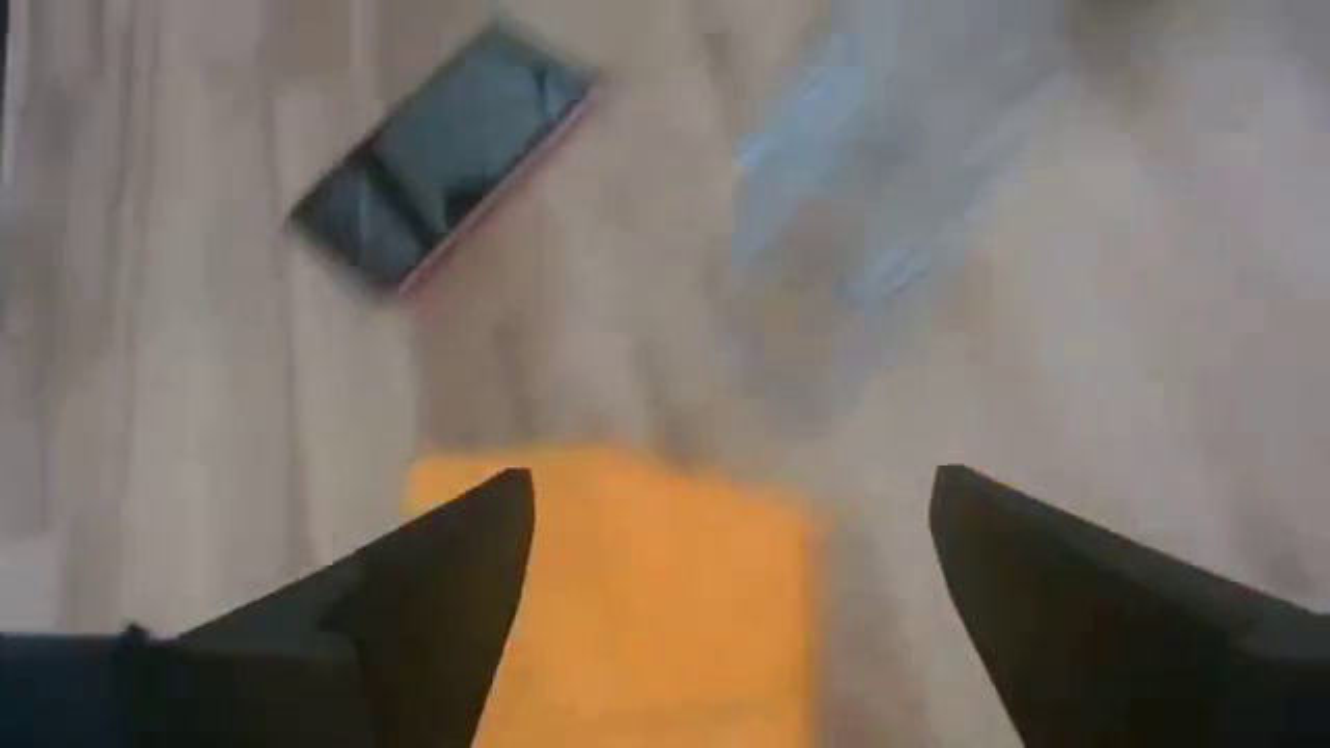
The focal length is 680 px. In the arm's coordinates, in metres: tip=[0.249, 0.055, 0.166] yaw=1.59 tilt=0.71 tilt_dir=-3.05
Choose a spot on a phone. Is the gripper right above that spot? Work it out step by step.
Phone: pixel (389, 208)
Going straight down, the gripper lands at: (721, 564)
Offset right in the picture ~ -0.157 m
Offset up in the picture ~ 0.168 m
Picture right, in the arm's axes = (cos(yaw), sin(yaw)) = (cos(1.59), sin(1.59)) = (-0.019, 1.000)
Picture up, in the arm's axes = (-sin(yaw), cos(yaw)) = (-1.000, -0.019)
Move = offset right * picture right + offset up * picture up = -0.157 * (-0.019, 1.000) + 0.168 * (-1.000, -0.019) = (-0.165, -0.160) m
New position = tip + move = (0.249, 0.055) + (-0.165, -0.160) = (0.084, -0.105) m
Length of the move = sqrt((-0.165)**2 + (-0.160)**2) = 0.230 m
Lined up (within 0.02 m)? 0.230 >= 0.02, so no
